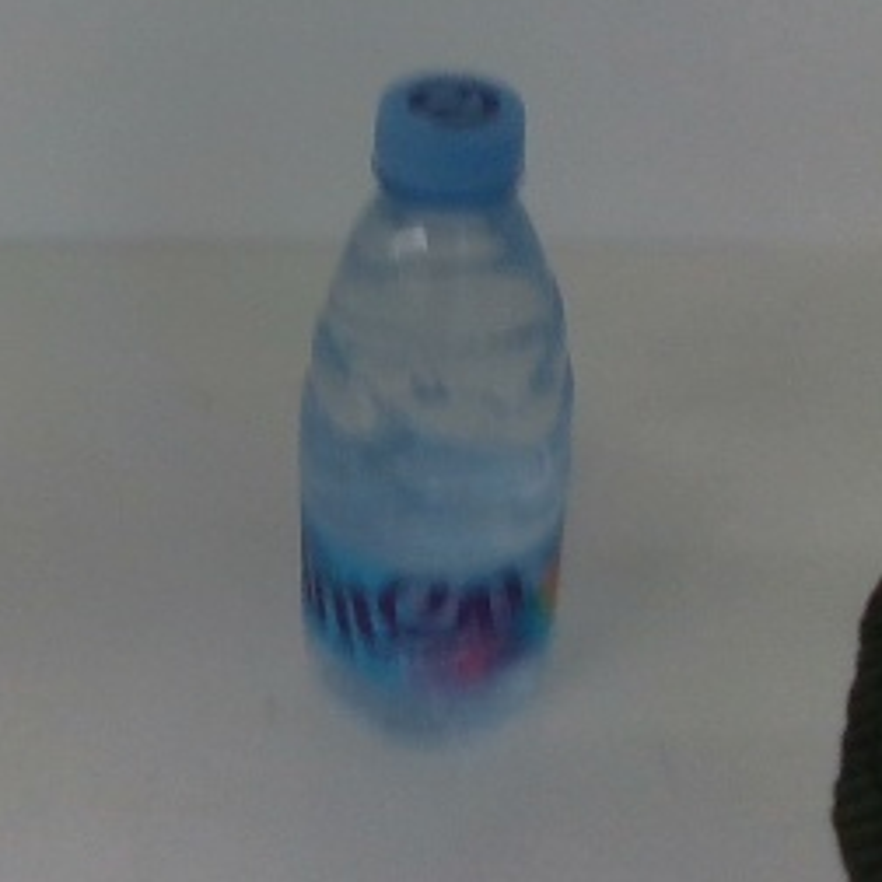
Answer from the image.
### How far is the bottle at (435, 397) from where the picture was taken, in millimeters? Tell me briefly.
361 millimeters from the camera.

### What width must the gripper clear to close on the bottle at (435, 397), in millimeters? Tell me briefly.
Just about 63 millimeters.

